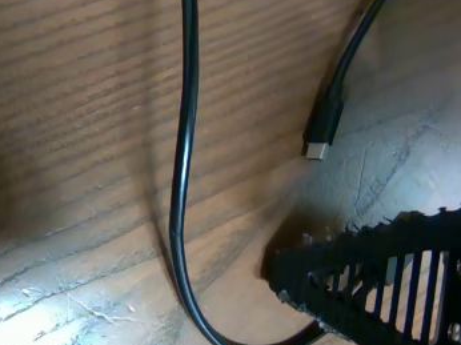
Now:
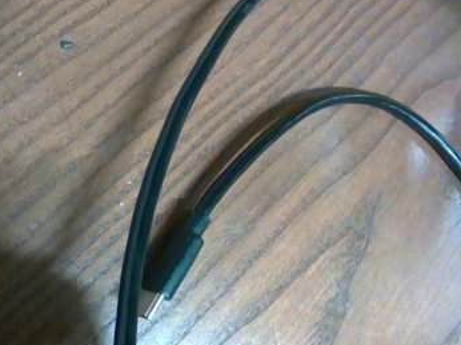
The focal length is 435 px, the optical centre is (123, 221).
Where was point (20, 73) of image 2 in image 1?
out of view
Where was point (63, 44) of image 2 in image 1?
out of view
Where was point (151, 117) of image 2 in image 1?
out of view
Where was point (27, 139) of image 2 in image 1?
out of view
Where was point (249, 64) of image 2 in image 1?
out of view
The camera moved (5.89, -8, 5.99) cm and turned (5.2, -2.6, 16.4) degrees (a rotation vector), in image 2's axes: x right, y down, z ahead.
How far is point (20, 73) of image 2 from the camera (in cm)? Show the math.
Same point in image 1: out of view, so can't triangulate
Depth by eye ≈ 10.8 cm
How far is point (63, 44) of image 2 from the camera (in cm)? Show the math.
Same point in image 1: out of view, so can't triangulate
Depth by eye ≈ 11.3 cm
